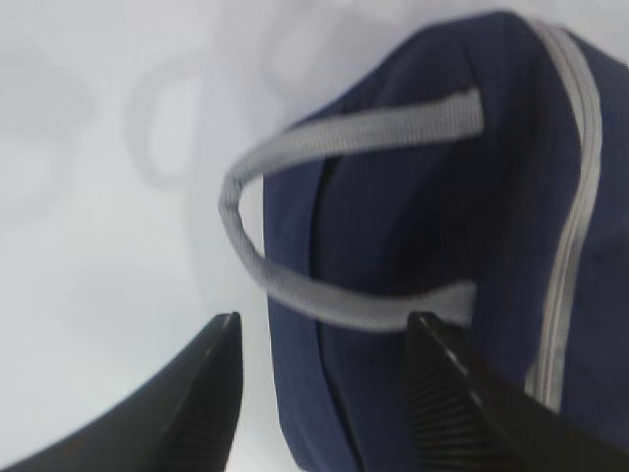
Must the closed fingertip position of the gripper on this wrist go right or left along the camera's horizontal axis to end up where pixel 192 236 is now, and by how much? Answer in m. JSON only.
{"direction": "left", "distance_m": 0.100}

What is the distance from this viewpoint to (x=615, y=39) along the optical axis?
40.6cm

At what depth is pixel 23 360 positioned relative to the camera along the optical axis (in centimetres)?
36.9

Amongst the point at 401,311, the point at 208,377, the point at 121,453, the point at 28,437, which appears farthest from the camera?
the point at 28,437

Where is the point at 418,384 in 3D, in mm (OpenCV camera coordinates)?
(23, 37, 108)

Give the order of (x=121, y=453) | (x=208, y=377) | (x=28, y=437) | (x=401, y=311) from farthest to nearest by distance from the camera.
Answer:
(x=28, y=437), (x=401, y=311), (x=208, y=377), (x=121, y=453)

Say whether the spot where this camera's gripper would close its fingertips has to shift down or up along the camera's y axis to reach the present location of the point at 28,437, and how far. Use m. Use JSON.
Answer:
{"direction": "down", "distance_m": 0.130}

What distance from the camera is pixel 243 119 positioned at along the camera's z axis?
0.392 metres

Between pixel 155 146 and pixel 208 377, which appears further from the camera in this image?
pixel 155 146

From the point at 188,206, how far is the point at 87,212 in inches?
3.05

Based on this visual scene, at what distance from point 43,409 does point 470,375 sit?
0.380 metres

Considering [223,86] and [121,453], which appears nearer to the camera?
[121,453]

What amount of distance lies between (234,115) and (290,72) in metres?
0.057

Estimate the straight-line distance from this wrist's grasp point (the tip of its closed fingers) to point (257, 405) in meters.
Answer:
0.280

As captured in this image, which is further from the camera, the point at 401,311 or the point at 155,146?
the point at 155,146

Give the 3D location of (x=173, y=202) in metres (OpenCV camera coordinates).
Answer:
(-0.113, -0.014, 0.387)

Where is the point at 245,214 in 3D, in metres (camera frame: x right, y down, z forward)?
(-0.055, -0.004, 0.380)

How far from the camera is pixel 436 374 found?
9.4 cm

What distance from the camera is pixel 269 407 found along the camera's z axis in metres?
0.373

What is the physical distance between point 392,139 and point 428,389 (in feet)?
0.498

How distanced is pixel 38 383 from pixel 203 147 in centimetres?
21.8

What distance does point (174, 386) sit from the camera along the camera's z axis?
8.3cm

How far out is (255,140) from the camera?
0.389 meters

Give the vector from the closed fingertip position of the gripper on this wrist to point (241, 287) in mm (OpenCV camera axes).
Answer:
(-60, 22, 261)

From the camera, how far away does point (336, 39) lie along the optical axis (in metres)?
0.396

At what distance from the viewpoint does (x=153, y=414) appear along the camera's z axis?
7.5cm

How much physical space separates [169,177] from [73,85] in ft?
0.349
